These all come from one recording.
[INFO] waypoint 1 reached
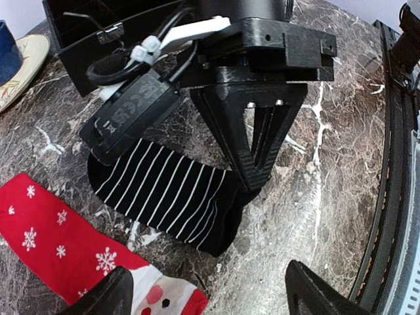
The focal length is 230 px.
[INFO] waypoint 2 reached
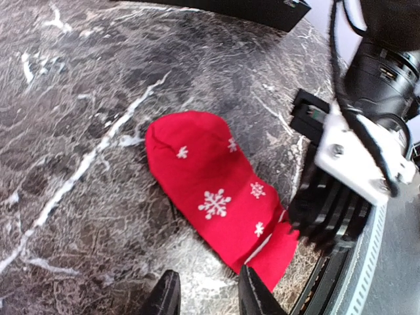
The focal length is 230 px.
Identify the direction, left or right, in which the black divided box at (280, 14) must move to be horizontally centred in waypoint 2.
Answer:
left
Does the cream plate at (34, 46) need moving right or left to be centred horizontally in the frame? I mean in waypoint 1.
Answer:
right
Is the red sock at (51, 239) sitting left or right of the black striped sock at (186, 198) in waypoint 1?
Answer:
left
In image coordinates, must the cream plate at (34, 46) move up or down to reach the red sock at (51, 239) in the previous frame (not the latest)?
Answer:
down
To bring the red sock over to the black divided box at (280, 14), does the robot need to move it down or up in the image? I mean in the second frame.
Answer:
up
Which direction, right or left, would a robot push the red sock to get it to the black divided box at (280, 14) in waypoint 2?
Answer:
right
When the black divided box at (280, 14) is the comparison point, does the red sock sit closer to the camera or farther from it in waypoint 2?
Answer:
closer
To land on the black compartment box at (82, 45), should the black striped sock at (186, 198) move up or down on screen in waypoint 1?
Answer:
up
